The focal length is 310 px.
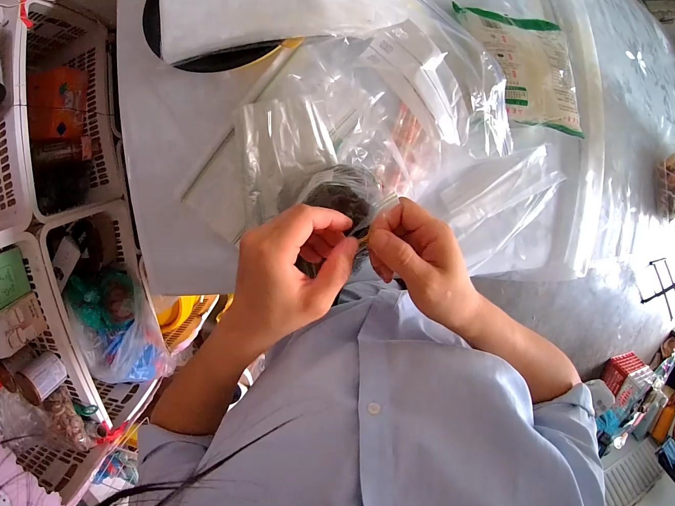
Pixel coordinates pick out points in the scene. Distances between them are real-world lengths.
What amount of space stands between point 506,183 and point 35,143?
0.999 meters

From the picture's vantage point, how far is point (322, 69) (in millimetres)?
315

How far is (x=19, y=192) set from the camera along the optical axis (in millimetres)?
345

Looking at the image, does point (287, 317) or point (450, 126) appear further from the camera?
point (450, 126)

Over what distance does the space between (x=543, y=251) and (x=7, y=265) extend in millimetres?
979

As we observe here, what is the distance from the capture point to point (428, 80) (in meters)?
0.248

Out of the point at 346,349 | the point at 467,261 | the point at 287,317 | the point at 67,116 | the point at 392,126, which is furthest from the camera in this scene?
the point at 67,116

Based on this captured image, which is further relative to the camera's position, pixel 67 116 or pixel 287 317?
pixel 67 116

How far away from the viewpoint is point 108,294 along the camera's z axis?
26.35 inches

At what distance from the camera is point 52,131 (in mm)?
498

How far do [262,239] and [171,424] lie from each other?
23.5cm

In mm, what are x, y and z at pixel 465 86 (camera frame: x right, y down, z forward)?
(132, -160, 259)

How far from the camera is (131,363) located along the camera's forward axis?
66.4cm

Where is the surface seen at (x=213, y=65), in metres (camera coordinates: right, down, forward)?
(-0.132, -0.219, 0.292)

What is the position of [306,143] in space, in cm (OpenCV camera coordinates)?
(-3.4, -13.3, 36.5)

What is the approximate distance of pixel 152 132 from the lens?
1.204ft

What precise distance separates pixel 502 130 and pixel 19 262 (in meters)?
0.840

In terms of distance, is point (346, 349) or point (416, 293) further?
point (346, 349)

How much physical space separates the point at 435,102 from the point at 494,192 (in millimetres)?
212

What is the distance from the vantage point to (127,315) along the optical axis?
689 mm

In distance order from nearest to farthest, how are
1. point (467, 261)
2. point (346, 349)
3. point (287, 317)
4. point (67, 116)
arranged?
point (287, 317)
point (346, 349)
point (467, 261)
point (67, 116)

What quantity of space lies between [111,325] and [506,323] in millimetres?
898

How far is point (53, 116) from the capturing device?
0.484m
